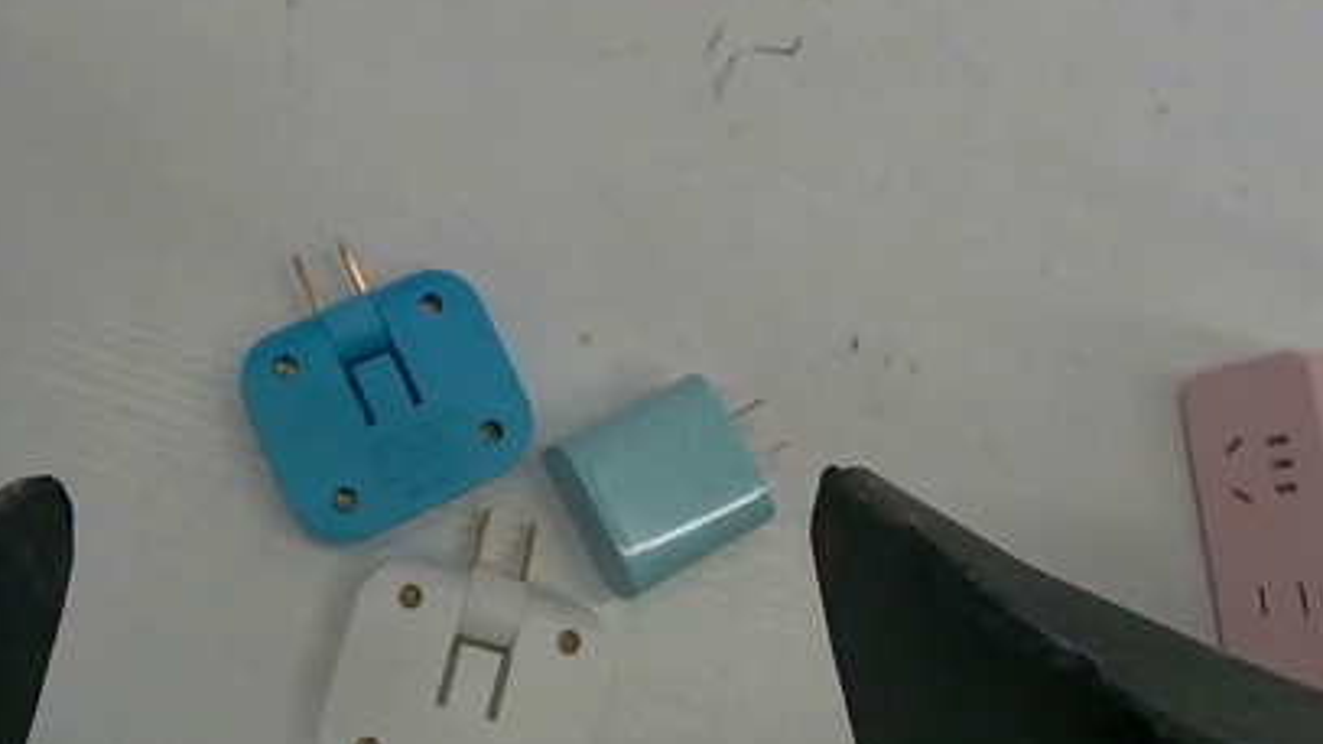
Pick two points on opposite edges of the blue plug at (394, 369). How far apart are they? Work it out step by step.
Physical span ~ 6.4 cm
Edges: (258, 436), (492, 323)
Span in pixels = sqrt((492 - 258)**2 + (436 - 323)**2) = 260 px
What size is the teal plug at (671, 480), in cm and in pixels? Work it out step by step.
Physical span ~ 4.6 cm
Edges: (579, 528), (747, 442)
Span in pixels = sqrt((747 - 579)**2 + (528 - 442)**2) = 189 px
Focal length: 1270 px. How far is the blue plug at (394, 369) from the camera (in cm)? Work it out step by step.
Distance from the camera = focal length * physical span / span in pixels = 1270 * 6.4 / 260 = 31.3 cm
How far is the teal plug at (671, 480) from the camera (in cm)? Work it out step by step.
Distance from the camera = focal length * physical span / span in pixels = 1270 * 4.6 / 189 = 30.9 cm
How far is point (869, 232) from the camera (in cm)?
36.4
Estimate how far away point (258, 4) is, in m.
0.35
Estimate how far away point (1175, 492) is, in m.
0.36
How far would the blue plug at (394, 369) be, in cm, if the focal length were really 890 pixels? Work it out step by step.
Distance from the camera = focal length * physical span / span in pixels = 890 * 6.4 / 260 = 21.9 cm
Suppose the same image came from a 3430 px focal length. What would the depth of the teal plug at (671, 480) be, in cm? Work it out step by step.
Distance from the camera = focal length * physical span / span in pixels = 3430 * 4.6 / 189 = 83.5 cm
